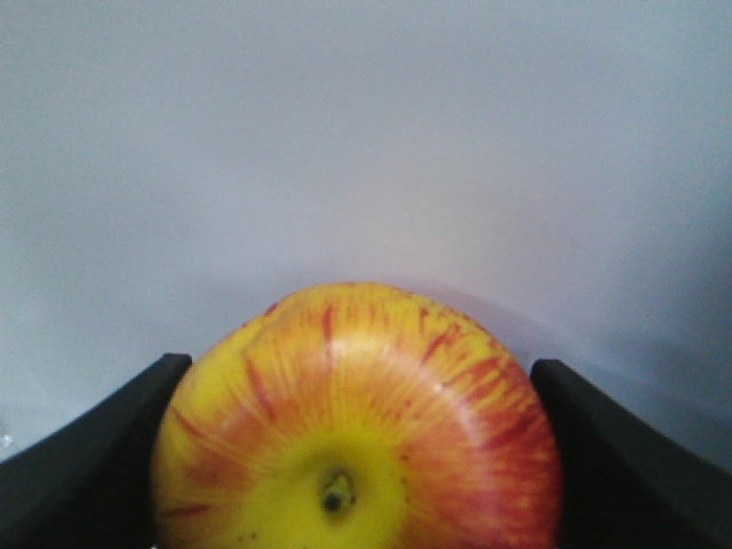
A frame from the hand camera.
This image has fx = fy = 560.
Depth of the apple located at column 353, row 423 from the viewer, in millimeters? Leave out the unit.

89

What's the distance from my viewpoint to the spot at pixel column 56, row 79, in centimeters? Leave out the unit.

13.5

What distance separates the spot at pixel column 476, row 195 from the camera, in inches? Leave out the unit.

5.1

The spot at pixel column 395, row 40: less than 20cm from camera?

yes

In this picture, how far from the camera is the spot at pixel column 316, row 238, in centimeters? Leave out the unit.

13.8

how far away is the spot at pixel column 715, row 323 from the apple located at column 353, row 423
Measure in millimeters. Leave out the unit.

89

